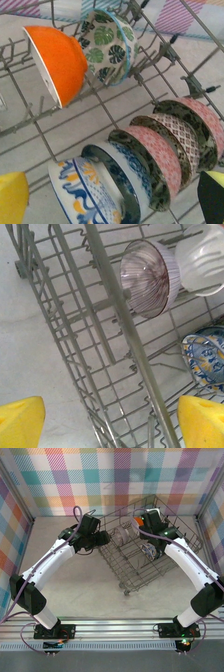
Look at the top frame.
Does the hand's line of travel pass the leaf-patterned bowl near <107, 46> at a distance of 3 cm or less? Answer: Yes
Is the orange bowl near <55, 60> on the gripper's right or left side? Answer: left
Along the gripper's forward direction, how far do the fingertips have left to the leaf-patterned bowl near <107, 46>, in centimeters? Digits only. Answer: 33.0
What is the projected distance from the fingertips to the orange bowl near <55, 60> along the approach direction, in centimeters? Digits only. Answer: 17.3
